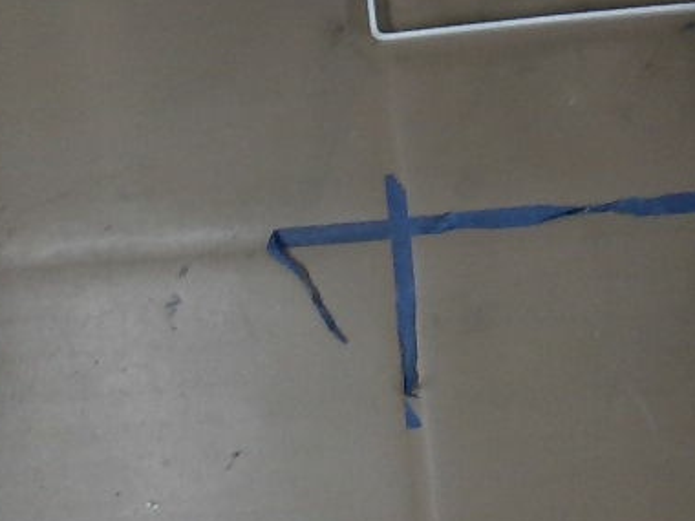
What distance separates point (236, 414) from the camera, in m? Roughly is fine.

Approximately 0.44 m.

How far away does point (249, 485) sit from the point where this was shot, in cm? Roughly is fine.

Approximately 44 cm.

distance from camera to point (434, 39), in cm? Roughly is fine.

Approximately 41 cm.

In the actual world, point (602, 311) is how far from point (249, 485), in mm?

Approximately 200 mm.

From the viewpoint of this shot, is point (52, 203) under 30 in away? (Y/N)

Y.

